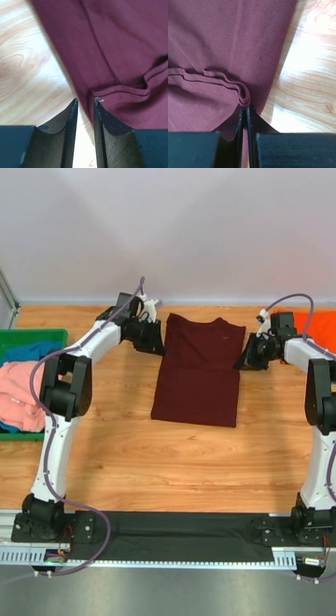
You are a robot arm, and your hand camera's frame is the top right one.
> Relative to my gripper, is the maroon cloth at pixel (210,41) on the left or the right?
left
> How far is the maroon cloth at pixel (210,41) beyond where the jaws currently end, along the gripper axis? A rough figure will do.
roughly 7 centimetres
